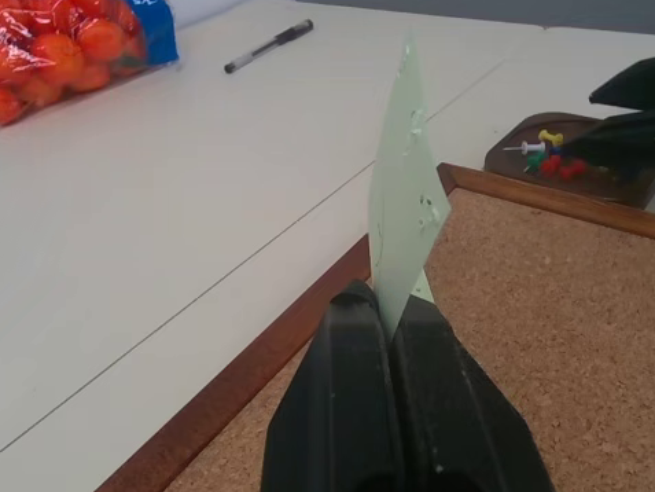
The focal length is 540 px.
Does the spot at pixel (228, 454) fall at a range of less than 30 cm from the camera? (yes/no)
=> Yes
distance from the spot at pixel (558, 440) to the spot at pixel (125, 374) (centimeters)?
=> The distance is about 16.6 cm.
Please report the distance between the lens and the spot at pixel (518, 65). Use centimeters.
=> About 45.8 cm from the camera.
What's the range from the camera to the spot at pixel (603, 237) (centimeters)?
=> 24.9 cm or so.
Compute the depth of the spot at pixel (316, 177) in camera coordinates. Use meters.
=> Its depth is about 0.340 m.
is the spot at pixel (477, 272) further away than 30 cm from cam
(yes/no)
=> No
